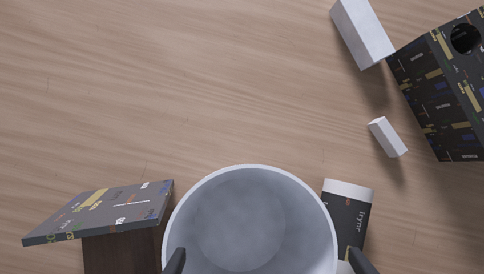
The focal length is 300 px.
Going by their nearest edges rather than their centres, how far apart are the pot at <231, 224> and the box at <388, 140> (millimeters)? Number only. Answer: 139
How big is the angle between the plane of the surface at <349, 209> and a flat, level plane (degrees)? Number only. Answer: 12
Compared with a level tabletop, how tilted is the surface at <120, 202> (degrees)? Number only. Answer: 77
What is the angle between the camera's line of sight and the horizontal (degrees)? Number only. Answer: 83
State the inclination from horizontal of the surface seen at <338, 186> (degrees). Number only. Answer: 45
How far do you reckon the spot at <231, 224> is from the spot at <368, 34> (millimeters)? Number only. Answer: 283
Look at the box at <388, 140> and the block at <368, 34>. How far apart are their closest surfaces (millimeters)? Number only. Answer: 65
